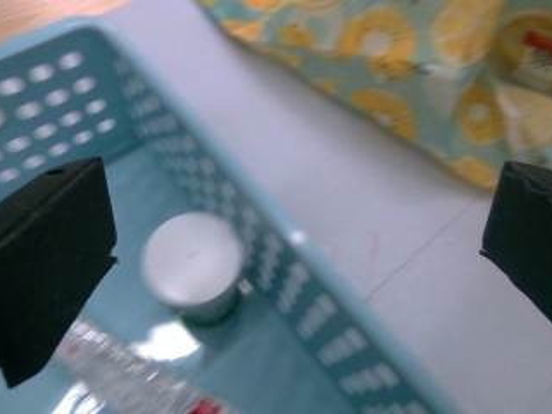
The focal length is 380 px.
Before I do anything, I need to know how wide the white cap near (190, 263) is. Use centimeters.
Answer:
4.2 cm
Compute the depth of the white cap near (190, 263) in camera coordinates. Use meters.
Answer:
0.153 m
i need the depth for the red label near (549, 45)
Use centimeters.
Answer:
27.7 cm
